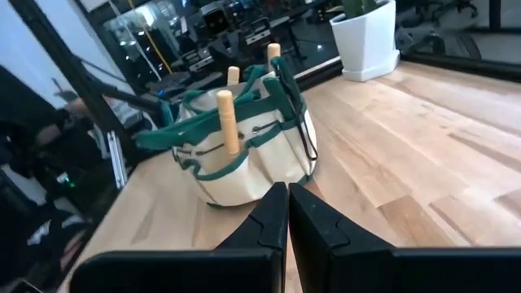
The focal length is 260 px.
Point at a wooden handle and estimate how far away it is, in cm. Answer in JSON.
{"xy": [225, 98], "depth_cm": 27.3}
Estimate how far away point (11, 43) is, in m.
2.38
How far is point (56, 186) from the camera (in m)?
0.72
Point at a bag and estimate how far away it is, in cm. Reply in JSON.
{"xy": [275, 159], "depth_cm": 32.6}
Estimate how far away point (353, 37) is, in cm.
55.1
